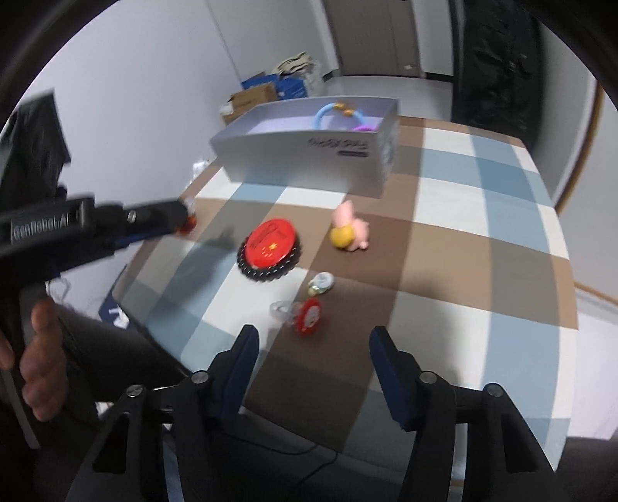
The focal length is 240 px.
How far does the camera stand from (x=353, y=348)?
0.426ft

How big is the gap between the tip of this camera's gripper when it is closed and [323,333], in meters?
0.011

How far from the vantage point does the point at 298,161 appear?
0.196 m

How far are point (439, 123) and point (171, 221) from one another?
0.342 metres

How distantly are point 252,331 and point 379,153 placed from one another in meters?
0.148

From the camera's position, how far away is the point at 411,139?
24.2cm

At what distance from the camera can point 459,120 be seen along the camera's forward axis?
422 mm

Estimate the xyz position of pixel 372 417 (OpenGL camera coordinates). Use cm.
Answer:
(3.0, -7.8, -10.5)

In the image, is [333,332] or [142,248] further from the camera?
[142,248]

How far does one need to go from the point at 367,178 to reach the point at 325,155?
0.127ft

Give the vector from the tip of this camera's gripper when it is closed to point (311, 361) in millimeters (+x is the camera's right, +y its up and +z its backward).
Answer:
(-3, -17, -2)

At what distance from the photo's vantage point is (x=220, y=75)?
34.42 inches

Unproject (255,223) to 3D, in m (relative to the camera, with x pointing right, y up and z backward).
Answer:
(-0.056, 0.041, -0.210)

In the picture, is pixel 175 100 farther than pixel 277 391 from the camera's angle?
Yes

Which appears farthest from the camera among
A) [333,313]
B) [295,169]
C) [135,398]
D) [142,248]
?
[142,248]

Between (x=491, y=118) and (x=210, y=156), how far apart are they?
3.895 feet

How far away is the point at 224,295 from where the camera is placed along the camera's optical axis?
171 millimetres

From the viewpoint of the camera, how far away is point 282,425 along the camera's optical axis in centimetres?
11.2

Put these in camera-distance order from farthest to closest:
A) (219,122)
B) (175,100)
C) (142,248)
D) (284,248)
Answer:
1. (219,122)
2. (175,100)
3. (142,248)
4. (284,248)

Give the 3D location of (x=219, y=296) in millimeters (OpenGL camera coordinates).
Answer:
(-74, -21, -172)

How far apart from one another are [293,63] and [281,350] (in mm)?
1544

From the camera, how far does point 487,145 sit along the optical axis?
21.0 cm

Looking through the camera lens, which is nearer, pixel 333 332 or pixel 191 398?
pixel 191 398

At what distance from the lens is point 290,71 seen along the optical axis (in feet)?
3.442

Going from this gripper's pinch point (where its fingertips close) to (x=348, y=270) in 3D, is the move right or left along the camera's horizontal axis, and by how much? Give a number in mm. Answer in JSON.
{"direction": "right", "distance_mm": 21}

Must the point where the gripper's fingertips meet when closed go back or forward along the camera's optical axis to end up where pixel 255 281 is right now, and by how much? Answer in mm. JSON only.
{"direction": "forward", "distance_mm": 43}

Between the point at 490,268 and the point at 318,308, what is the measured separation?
0.402 feet
